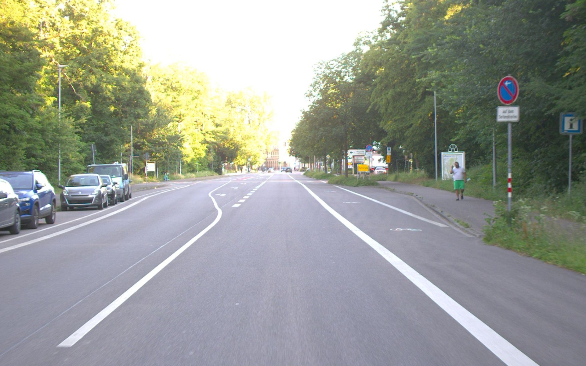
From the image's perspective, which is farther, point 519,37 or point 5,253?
point 519,37

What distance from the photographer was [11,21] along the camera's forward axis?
4590cm

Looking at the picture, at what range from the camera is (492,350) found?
9.06 m

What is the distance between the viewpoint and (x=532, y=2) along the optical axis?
3317 centimetres

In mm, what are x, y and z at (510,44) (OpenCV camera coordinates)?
(7090, -4321, 33738)

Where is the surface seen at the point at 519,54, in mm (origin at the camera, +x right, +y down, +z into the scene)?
(7432, -4031, 34052)

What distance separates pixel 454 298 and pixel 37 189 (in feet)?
61.6

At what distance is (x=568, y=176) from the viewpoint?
36457 mm

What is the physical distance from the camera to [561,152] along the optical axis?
3726cm

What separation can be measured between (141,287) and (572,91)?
68.8 ft

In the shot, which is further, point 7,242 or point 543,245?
point 7,242

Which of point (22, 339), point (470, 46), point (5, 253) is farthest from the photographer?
point (470, 46)

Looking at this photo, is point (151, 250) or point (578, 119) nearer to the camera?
point (151, 250)

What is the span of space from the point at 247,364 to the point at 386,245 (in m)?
13.2

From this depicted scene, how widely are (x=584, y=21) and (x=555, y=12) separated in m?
1.12

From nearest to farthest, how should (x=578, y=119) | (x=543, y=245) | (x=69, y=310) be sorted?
(x=69, y=310) → (x=543, y=245) → (x=578, y=119)

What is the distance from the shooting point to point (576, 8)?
33706mm

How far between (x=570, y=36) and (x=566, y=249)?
673 inches

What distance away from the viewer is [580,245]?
16498 millimetres

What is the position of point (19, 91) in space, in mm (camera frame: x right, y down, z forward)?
(-14325, -4591, 55256)

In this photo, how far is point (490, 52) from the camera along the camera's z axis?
37125mm

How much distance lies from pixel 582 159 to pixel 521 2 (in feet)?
19.6

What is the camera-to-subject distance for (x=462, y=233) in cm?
2593
